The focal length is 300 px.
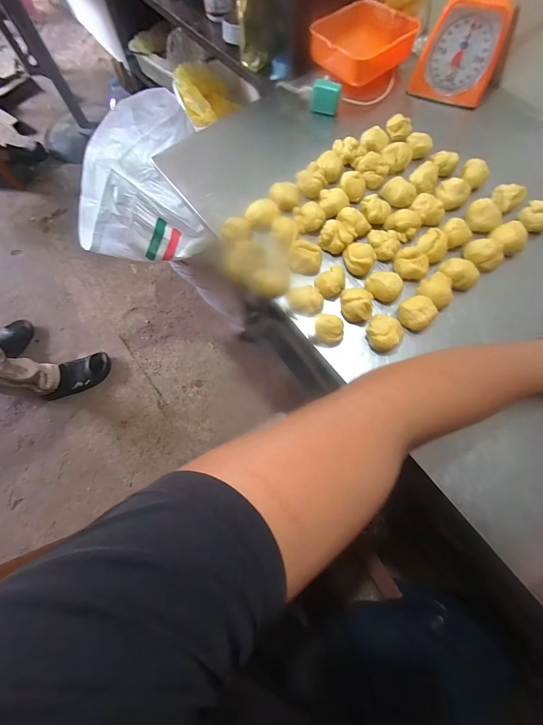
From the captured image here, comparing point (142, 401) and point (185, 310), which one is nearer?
point (142, 401)

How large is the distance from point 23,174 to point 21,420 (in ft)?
4.192

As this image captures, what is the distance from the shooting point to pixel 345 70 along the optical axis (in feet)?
1.680

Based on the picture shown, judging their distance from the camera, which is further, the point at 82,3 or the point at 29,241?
the point at 82,3

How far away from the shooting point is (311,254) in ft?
1.339

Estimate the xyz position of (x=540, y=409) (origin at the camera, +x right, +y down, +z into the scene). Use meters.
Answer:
(0.332, 0.058, 0.370)

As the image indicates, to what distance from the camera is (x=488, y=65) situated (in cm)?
47.4

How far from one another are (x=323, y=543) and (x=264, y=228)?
405 mm

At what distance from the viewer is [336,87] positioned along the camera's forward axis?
48.8 cm

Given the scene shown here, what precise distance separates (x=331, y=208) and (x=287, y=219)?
0.075 metres

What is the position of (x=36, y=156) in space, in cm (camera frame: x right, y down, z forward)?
(-121.5, -106.5, 154.7)

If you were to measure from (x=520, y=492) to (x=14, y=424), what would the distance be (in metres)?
1.484

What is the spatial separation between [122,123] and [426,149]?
0.652 meters

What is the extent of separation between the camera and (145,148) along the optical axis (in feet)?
1.959

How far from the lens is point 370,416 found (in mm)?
210

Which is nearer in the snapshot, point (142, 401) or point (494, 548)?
point (494, 548)

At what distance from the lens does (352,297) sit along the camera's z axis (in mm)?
384

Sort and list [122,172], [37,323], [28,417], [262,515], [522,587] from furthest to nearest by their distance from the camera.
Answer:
[37,323]
[28,417]
[122,172]
[522,587]
[262,515]

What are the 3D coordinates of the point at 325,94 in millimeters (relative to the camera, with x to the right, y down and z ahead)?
(89, -446, 498)

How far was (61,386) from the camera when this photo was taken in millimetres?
1125

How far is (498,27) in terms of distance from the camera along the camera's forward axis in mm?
442

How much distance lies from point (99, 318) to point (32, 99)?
163.9 cm

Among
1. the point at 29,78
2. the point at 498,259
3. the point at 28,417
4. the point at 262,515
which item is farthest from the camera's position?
the point at 29,78
